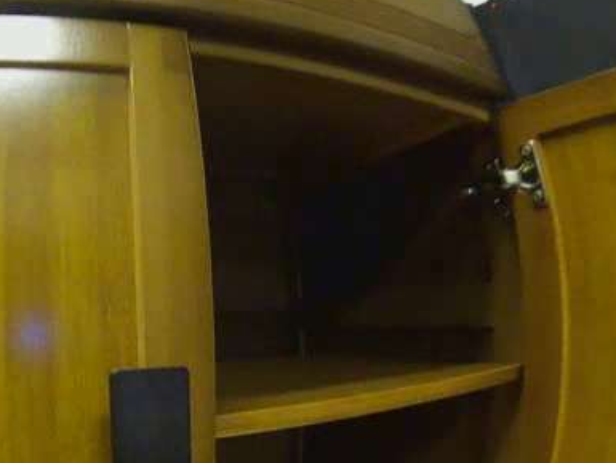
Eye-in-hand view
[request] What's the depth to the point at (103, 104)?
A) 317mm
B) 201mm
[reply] B)
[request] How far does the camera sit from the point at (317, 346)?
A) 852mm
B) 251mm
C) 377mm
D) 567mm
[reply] D)
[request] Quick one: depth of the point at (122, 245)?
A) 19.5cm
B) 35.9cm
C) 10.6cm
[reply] A)
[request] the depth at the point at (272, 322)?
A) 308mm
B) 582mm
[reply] B)
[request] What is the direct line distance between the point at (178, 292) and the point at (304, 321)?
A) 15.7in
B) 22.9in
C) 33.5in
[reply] A)
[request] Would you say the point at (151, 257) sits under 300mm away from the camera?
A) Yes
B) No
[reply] A)
